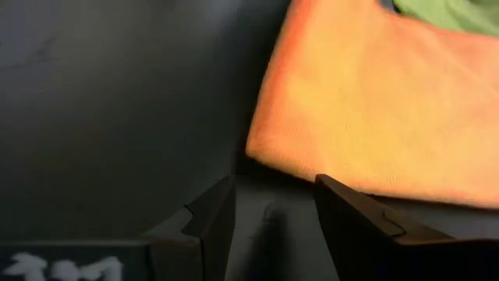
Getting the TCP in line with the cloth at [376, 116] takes 6.1cm right and 1.8cm up.
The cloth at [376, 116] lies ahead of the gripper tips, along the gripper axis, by 4.4cm.
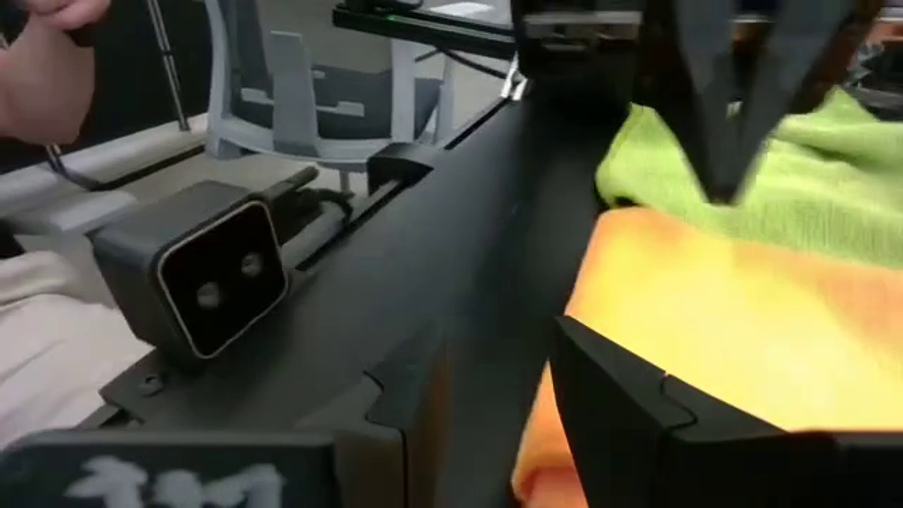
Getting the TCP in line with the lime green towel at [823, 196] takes 18.5cm right and 0.1cm up.
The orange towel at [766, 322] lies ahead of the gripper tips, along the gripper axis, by 5.2cm.
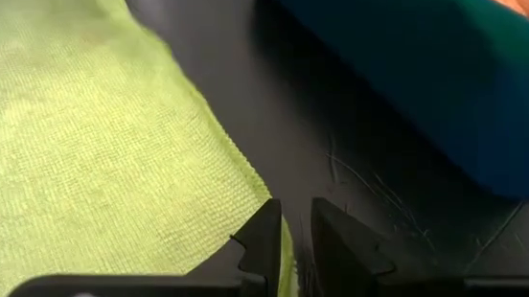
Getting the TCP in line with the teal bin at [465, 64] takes 6.1cm right and 4.8cm up.
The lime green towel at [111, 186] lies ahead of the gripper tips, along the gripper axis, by 2.0cm.
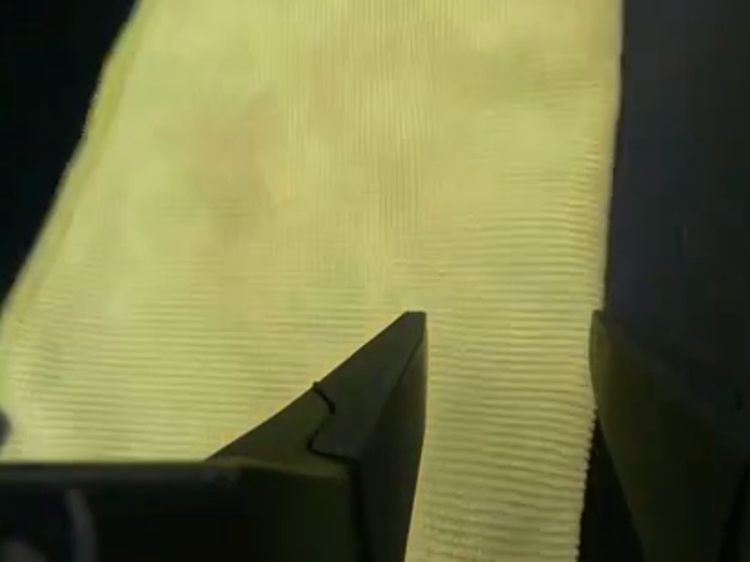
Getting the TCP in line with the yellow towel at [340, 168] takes 4.2cm left and 1.8cm up.
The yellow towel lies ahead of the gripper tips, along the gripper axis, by 6.2cm.
